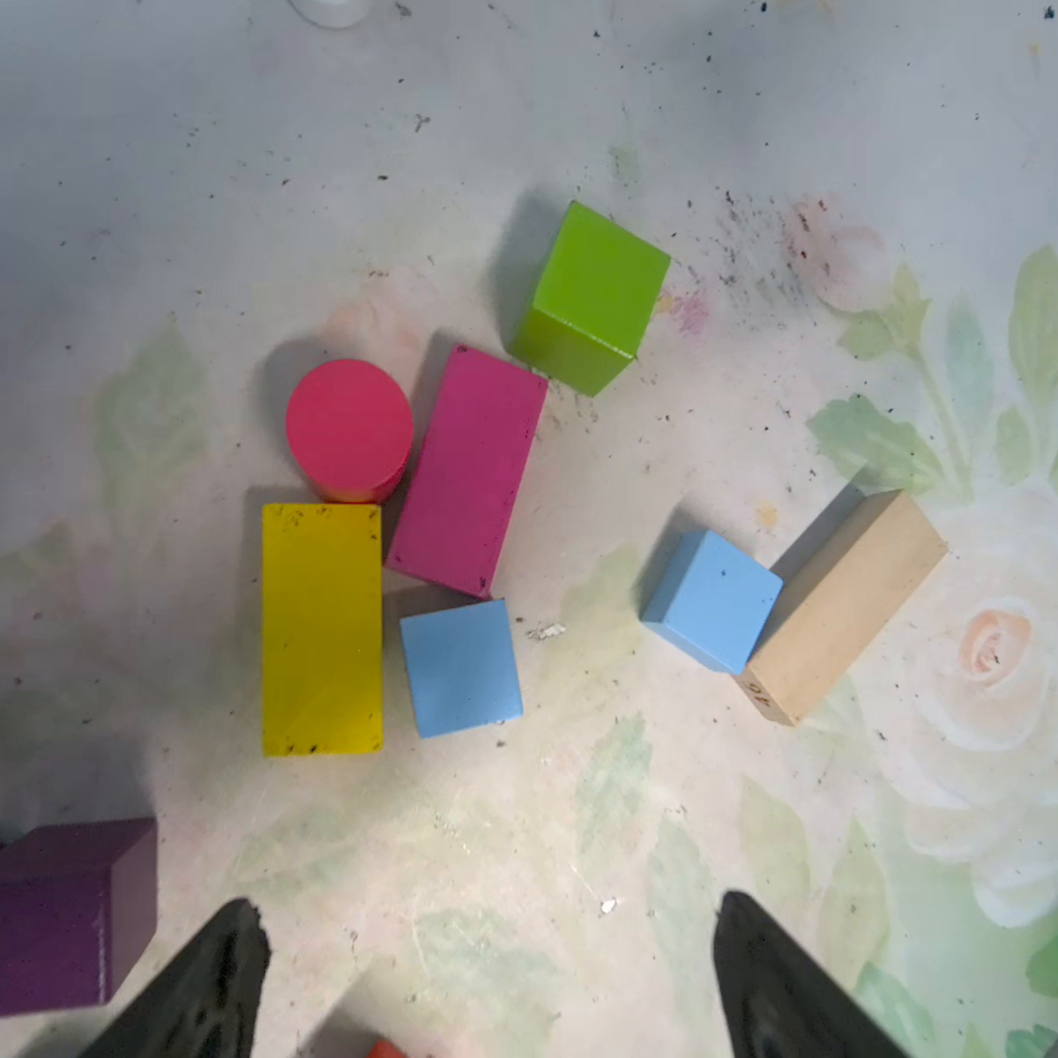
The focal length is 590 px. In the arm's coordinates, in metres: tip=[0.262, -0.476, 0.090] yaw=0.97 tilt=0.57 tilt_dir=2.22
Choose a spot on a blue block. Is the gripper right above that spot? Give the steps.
Blue block: pixel (713, 597)
Going straight down, the gripper lands at: (436, 780)
Gap right in the image ≈ 0.076 m
Gap up in the image ≈ 0.046 m
Image right, in the arm's axes = (cos(yaw), sin(yaw)) = (cos(0.97), sin(0.97)) = (0.565, 0.825)
Image up, in the arm's axes = (-sin(yaw), cos(yaw)) = (-0.825, 0.565)
Move = gap right × image right + gap up × image up = 0.076 × (0.565, 0.825) + 0.046 × (-0.825, 0.565) = (0.005, 0.089) m
Target = tip + move = (0.262, -0.476) + (0.005, 0.089) = (0.267, -0.387) m
Distance to move = √(0.005² + 0.089²) = 0.089 m
Lined up (within 0.02 m)? 0.089 ≥ 0.02, so no
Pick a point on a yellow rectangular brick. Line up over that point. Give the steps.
Yellow rectangular brick: pixel (320, 538)
Going straight down, the gripper lands at: (436, 780)
Gap right in the image ≈ -0.030 m
Gap up in the image ≈ 0.060 m
Image right, in the arm's axes = (cos(yaw), sin(yaw)) = (cos(0.97), sin(0.97)) = (0.565, 0.825)
Image up, in the arm's axes = (-sin(yaw), cos(yaw)) = (-0.825, 0.565)
Move = gap right × image right + gap up × image up = -0.030 × (0.565, 0.825) + 0.060 × (-0.825, 0.565) = (-0.066, 0.009) m
Target = tip + move = (0.262, -0.476) + (-0.066, 0.009) = (0.196, -0.467) m
Distance to move = √((-0.066)² + 0.009²) = 0.067 m
Lined up before moving (within 0.02 m)? 0.067 ≥ 0.02, so no
